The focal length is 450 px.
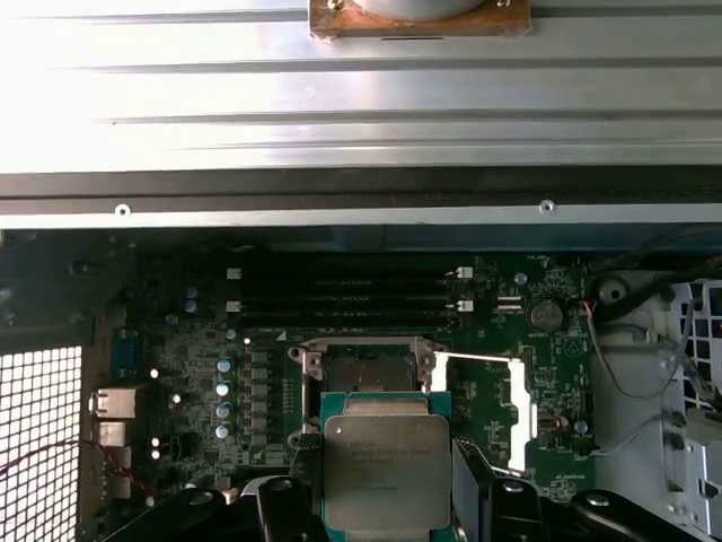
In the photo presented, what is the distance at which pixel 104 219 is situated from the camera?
0.144 meters

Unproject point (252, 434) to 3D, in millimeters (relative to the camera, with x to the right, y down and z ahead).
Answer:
(-68, 98, 277)

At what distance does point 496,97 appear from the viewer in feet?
1.028

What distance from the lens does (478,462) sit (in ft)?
0.412

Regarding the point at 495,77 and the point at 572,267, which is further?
the point at 495,77

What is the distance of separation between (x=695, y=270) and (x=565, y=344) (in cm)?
9.5

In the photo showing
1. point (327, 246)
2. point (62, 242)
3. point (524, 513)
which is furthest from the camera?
point (327, 246)

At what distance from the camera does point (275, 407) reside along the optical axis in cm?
28.4

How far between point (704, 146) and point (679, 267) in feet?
0.287

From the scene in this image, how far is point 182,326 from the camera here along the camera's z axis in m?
0.290

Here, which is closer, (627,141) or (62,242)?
(62,242)

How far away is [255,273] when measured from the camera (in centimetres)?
29.0

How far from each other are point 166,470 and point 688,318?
333mm

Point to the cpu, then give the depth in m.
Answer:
[387, 470], 0.145 m

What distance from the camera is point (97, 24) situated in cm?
32.3

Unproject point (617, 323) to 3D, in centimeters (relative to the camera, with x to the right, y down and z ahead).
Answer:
(17.6, 3.2, 30.3)

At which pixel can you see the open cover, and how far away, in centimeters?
(485, 405), 28.3 centimeters

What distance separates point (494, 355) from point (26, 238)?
0.252 m

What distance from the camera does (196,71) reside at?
0.318 m
